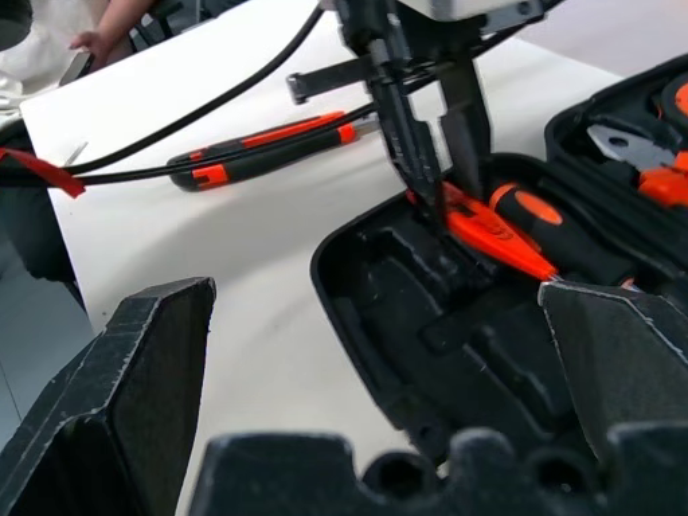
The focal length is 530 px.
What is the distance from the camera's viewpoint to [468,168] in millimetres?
270

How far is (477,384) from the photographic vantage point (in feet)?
0.717

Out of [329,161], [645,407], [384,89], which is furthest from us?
[329,161]

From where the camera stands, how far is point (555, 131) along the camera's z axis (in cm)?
30.0

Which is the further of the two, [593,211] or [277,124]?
[277,124]

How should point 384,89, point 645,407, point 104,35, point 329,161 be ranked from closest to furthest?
point 645,407 < point 384,89 < point 329,161 < point 104,35

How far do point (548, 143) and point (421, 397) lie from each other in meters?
0.164

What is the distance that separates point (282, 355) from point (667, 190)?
198mm

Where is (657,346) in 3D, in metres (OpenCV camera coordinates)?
(0.040, 0.011, 0.068)

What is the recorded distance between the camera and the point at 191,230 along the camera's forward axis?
352mm

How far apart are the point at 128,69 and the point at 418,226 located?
1.490ft

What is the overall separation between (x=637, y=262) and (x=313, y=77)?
0.173 meters

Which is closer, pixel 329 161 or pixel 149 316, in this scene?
pixel 149 316

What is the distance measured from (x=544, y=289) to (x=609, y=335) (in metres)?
0.023

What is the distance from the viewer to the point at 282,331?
10.81 inches

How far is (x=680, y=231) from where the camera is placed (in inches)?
9.15

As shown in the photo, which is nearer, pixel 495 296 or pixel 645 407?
pixel 645 407

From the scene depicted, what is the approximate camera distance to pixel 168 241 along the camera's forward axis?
35.0cm

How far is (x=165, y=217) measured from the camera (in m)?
0.370

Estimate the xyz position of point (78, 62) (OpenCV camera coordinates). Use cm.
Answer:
(-51.4, -37.9, 105.0)

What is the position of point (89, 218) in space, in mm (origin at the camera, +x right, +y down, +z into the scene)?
(-184, -29, 389)

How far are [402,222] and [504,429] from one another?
4.64 inches

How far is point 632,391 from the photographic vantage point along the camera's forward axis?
73mm
